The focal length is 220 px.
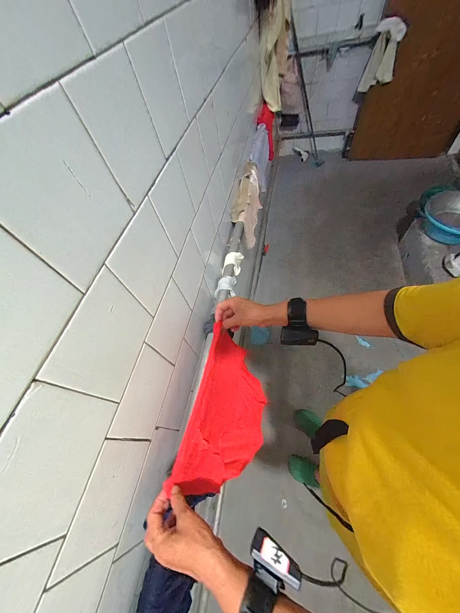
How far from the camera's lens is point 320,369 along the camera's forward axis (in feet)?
4.18

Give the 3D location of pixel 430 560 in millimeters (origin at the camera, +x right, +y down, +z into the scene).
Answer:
(163, 207, 182)

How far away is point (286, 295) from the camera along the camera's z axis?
5.411 ft

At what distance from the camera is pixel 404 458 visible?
23.7 cm

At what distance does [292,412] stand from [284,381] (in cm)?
16.7

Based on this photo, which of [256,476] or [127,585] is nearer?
[127,585]

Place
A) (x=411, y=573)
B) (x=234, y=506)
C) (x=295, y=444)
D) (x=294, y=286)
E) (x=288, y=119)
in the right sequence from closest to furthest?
1. (x=411, y=573)
2. (x=234, y=506)
3. (x=295, y=444)
4. (x=294, y=286)
5. (x=288, y=119)

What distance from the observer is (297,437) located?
1147 millimetres

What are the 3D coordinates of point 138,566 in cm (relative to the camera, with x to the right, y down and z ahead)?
(-18.1, 51.3, 44.2)

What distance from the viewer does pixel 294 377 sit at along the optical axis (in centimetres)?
129.7

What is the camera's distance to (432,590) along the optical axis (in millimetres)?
176

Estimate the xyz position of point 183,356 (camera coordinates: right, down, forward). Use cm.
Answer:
(-11.9, 12.8, 56.8)

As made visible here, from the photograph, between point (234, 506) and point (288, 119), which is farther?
point (288, 119)

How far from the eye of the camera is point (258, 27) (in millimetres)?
756

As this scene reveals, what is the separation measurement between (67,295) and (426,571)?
42.5cm

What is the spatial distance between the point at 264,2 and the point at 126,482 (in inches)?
49.74

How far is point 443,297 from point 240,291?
1.21 m

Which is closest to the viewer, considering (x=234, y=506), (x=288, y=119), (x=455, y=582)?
(x=455, y=582)

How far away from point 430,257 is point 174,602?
1.80 metres

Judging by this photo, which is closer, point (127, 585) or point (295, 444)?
point (127, 585)

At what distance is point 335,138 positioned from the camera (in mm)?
2237

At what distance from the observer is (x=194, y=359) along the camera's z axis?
2.130 ft

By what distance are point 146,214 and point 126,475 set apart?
447mm
